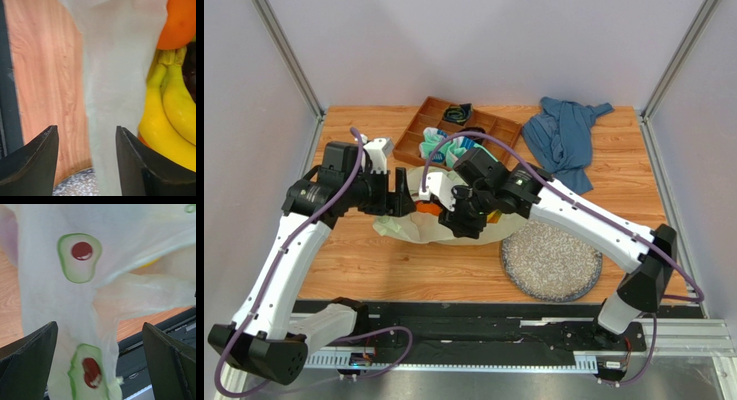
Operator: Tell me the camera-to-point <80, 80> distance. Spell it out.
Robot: three hundred fifty-five millimetres
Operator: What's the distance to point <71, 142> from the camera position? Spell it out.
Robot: three hundred sixty-seven millimetres
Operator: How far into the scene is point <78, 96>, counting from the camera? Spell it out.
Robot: three hundred fifty-seven millimetres
